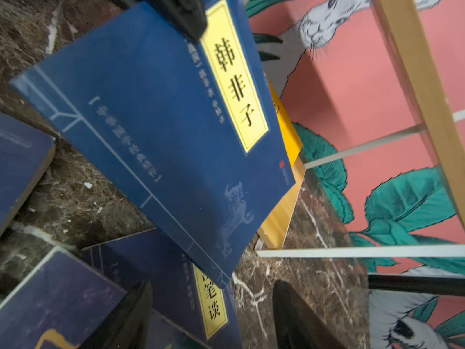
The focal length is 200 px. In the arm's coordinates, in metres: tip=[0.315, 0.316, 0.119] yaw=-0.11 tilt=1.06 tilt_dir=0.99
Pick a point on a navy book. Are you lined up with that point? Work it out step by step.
Navy book: at (140, 257)
Going straight down, the gripper lands at: (130, 286)
Error right in the image ≈ -0.003 m
Error up in the image ≈ 0.020 m
Image right, in the arm's axes = (cos(yaw), sin(yaw)) = (cos(-0.11), sin(-0.11)) = (0.994, -0.110)
Image up, in the arm's axes = (-sin(yaw), cos(yaw)) = (0.110, 0.994)
Move = error right · image right + error up · image up = -0.003 · (0.994, -0.110) + 0.020 · (0.110, 0.994) = (-0.001, 0.020) m
Target = tip + move = (0.315, 0.316) + (-0.001, 0.020) = (0.314, 0.336) m
Distance to move = √((-0.001)² + 0.020²) = 0.02002 m
Lined up (within 0.02 m)? 0.02002 ≥ 0.02, so no
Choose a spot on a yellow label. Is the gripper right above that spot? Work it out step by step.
Yellow label: at (219, 39)
Going straight down, the gripper lands at: (130, 286)
Error right in the image ≈ -0.012 m (measured in the arm's xy plane; from this camera angle, the point appears right of the landing spot)
Error up in the image ≈ 0.134 m
Image right, in the arm's axes = (cos(yaw), sin(yaw)) = (cos(-0.11), sin(-0.11)) = (0.994, -0.110)
Image up, in the arm's axes = (-sin(yaw), cos(yaw)) = (0.110, 0.994)
Move = error right · image right + error up · image up = -0.012 · (0.994, -0.110) + 0.134 · (0.110, 0.994) = (0.003, 0.135) m
Target = tip + move = (0.315, 0.316) + (0.003, 0.135) = (0.318, 0.451) m
Distance to move = √(0.003² + 0.135²) = 0.135 m
Lined up (within 0.02 m)? 0.135 ≥ 0.02, so no
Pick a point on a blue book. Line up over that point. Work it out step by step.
Blue book: at (161, 106)
Going straight down, the gripper lands at: (130, 286)
Error right in the image ≈ -0.036 m (measured in the arm's xy plane; from this camera angle, the point appears right of the landing spot)
Error up in the image ≈ 0.085 m
Image right, in the arm's axes = (cos(yaw), sin(yaw)) = (cos(-0.11), sin(-0.11)) = (0.994, -0.110)
Image up, in the arm's axes = (-sin(yaw), cos(yaw)) = (0.110, 0.994)
Move = error right · image right + error up · image up = -0.036 · (0.994, -0.110) + 0.085 · (0.110, 0.994) = (-0.026, 0.088) m
Target = tip + move = (0.315, 0.316) + (-0.026, 0.088) = (0.289, 0.404) m
Distance to move = √((-0.026)² + 0.088²) = 0.092 m
Lined up to begin with (within 0.02 m)? 0.092 ≥ 0.02, so no
